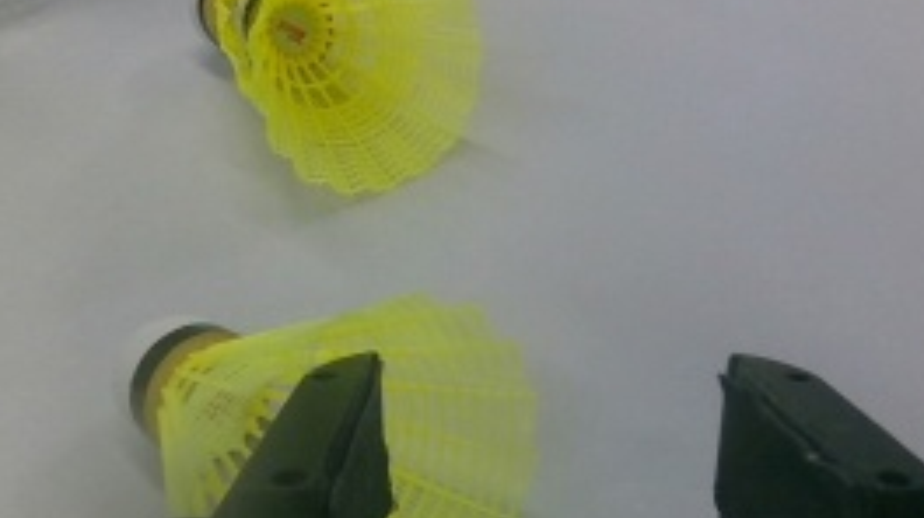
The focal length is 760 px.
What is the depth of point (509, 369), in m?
0.168
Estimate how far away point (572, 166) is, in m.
0.213
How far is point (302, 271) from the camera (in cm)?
19.2
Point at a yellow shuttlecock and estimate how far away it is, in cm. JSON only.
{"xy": [341, 22], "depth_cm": 22.4}
